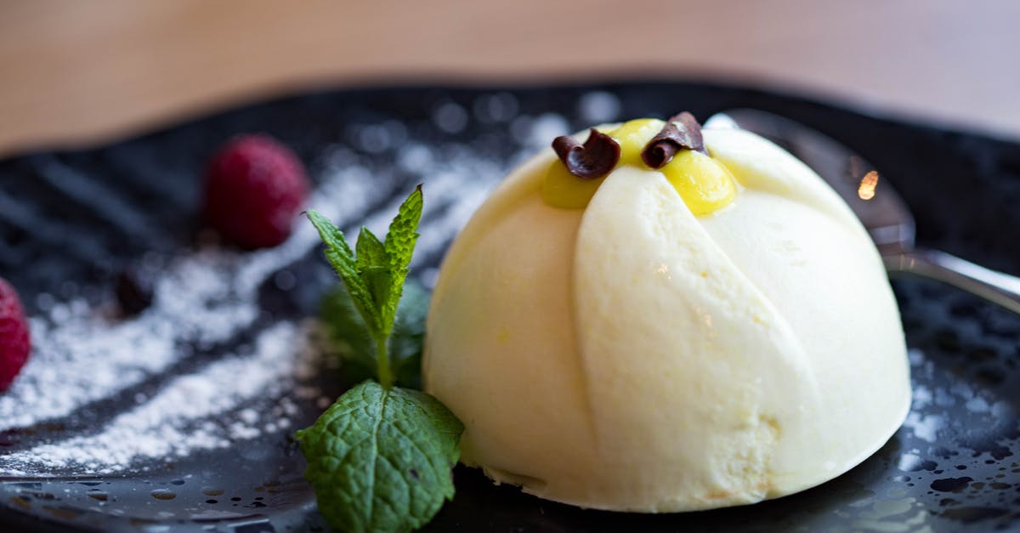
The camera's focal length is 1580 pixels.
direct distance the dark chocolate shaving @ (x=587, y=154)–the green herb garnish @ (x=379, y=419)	4.7 cm
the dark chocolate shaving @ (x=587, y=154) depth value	22.3 cm
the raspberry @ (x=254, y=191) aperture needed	2.0 cm
